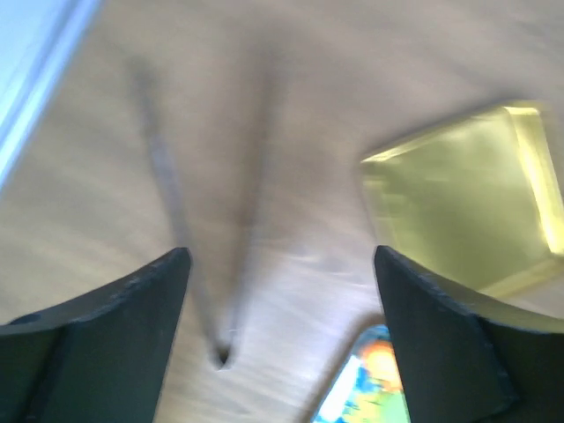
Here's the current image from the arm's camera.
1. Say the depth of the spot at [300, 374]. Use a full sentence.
The spot at [300, 374] is at a depth of 13.0 inches.
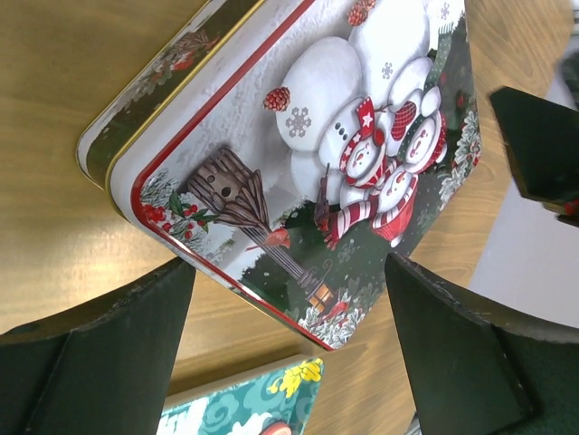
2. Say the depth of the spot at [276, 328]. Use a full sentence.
The spot at [276, 328] is at a depth of 10.6 inches.
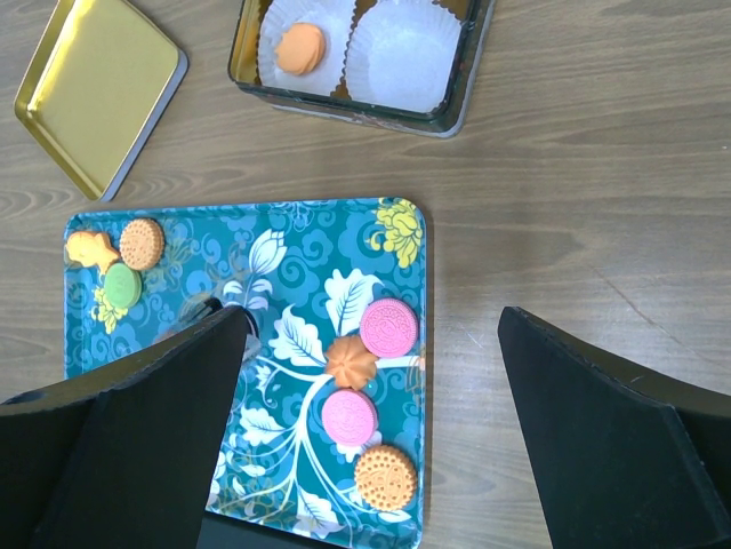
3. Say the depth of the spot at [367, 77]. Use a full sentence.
The spot at [367, 77] is at a depth of 13.0 inches.
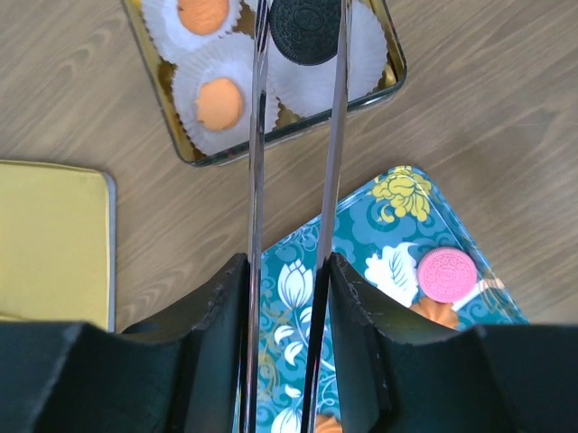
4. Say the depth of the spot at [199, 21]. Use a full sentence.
The spot at [199, 21] is at a depth of 11.1 inches.
